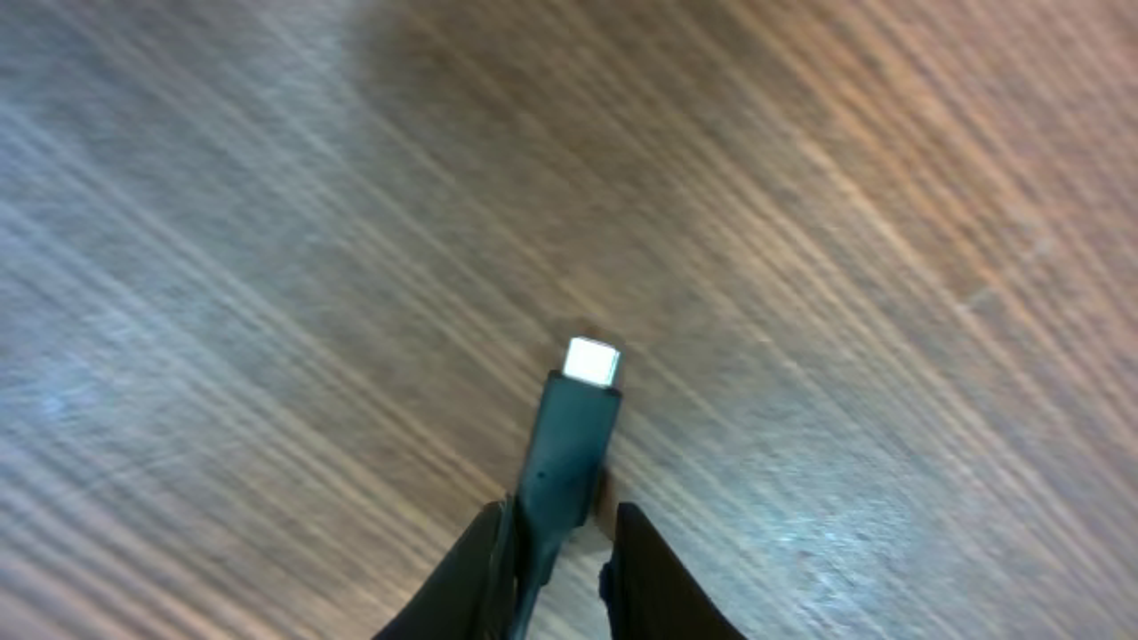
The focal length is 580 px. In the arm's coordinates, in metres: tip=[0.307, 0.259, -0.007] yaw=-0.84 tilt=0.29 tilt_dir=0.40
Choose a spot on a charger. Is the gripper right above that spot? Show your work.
Charger: pixel (573, 443)
Where the gripper would land: (560, 523)
Gap right in the image ≈ 0.002 m
Gap up in the image ≈ 0.014 m
Image right, in the arm's axes = (cos(yaw), sin(yaw)) = (cos(-0.84), sin(-0.84)) = (0.667, -0.745)
Image up, in the arm's axes = (-sin(yaw), cos(yaw)) = (0.745, 0.667)
Move = gap right × image right + gap up × image up = 0.002 × (0.667, -0.745) + 0.014 × (0.745, 0.667) = (0.012, 0.008) m
New position = tip + move = (0.307, 0.259) + (0.012, 0.008) = (0.319, 0.267) m
Length of the move = √(0.012² + 0.008²) = 0.014 m
Lined up (within 0.02 m)? 0.014 < 0.02, so yes
